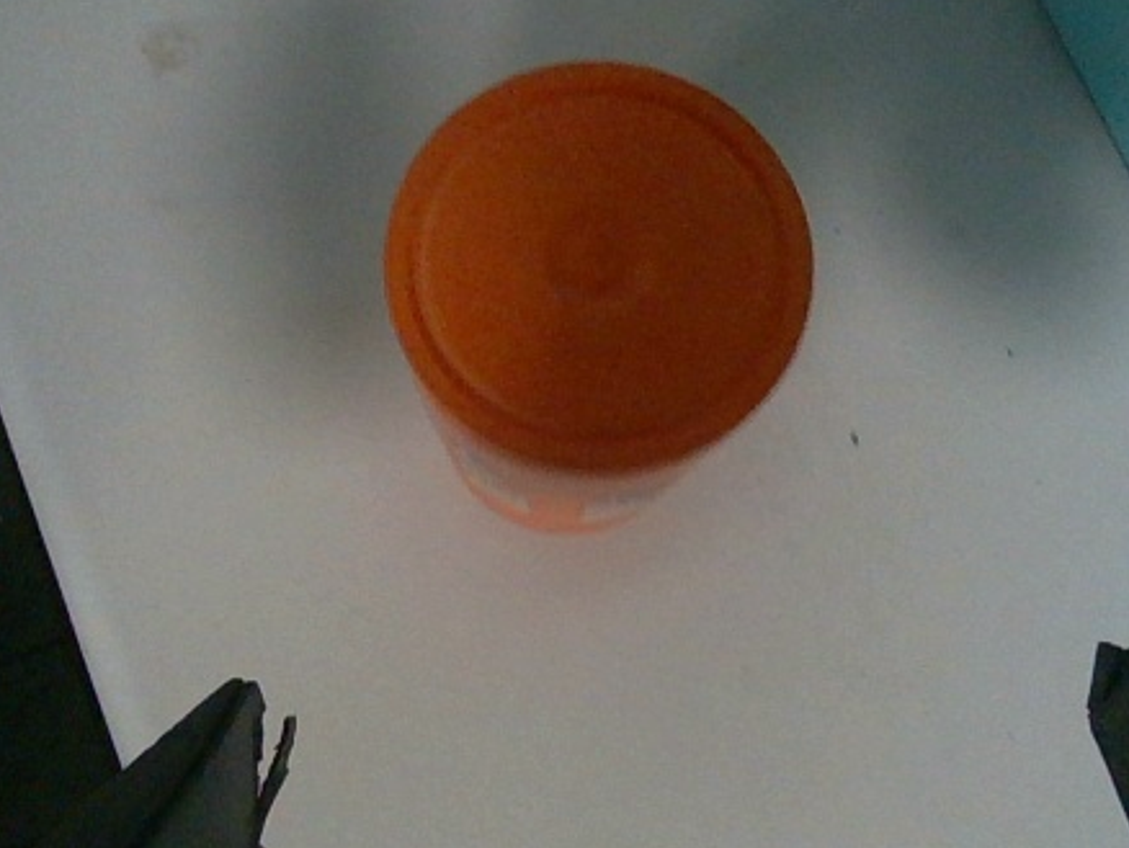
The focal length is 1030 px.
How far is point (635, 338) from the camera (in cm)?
10.9
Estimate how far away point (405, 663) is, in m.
0.186
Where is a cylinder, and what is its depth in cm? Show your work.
Pixel: (599, 292)
Opposite edges: (412, 369), (782, 170)
Span in pixels = √((782 - 412)² + (369 - 170)²) = 420 px
Real span ≈ 4.7 cm
Depth = focal length · real span / span in pixels = 1030 · 4.7 / 420 = 11.5 cm
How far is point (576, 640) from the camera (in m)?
0.188
